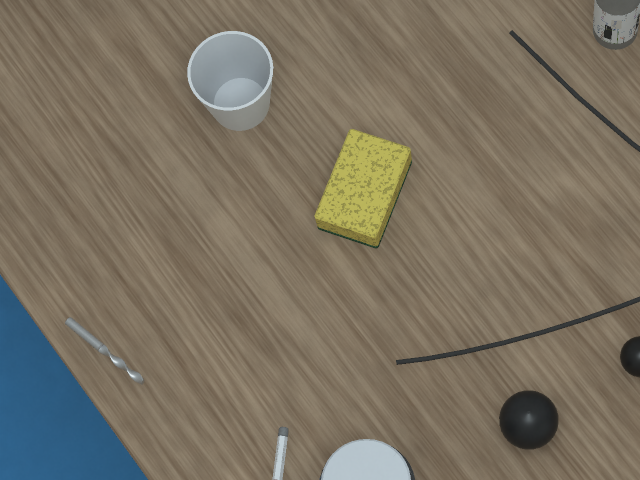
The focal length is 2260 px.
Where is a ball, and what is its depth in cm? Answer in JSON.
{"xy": [528, 420], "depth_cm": 212.7}
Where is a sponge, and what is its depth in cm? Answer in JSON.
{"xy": [363, 188], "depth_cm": 224.0}
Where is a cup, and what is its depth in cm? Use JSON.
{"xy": [232, 78], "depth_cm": 232.6}
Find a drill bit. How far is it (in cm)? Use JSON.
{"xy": [102, 349], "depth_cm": 223.9}
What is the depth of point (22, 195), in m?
2.309
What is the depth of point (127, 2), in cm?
237.1
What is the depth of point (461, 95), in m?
2.303
